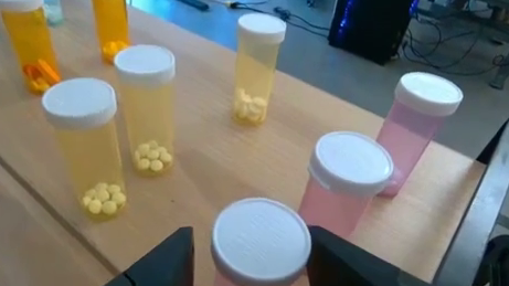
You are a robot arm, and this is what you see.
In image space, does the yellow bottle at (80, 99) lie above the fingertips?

yes

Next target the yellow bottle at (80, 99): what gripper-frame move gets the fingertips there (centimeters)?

6.4 cm left, 3.7 cm up and 4.1 cm forward

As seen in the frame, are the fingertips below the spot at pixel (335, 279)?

no

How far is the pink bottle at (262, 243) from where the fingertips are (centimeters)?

approximately 1.7 cm

